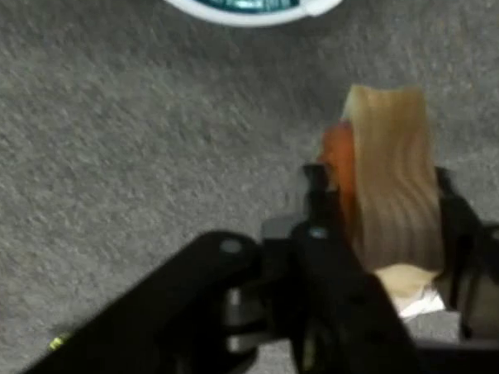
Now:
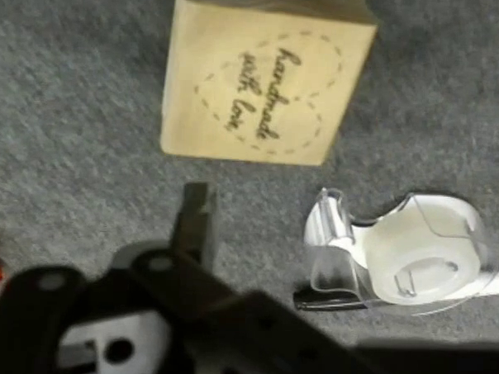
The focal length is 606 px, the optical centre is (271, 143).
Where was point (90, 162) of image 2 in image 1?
[62, 214]
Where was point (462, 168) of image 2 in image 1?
hidden
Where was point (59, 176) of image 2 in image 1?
[33, 229]
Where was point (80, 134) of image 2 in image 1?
[51, 189]
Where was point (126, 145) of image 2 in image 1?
[94, 197]
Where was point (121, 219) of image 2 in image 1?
[93, 265]
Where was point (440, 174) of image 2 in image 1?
hidden
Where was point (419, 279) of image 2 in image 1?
hidden
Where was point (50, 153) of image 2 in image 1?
[24, 210]
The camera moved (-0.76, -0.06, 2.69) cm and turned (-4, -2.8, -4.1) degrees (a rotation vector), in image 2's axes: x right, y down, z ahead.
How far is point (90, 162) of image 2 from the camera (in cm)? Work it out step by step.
In image 1: (62, 214)
Lens distortion: small
With the camera's turn undone = (62, 214) rotated by (4, 2.8, 4.1) degrees = (93, 157)
Disparity in y = 157 - 162 = -5 px, too small to triangulate
Depth: about 21.3 cm
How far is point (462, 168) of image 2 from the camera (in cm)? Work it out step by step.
In image 1: hidden, so can't triangulate
Depth: about 23.5 cm
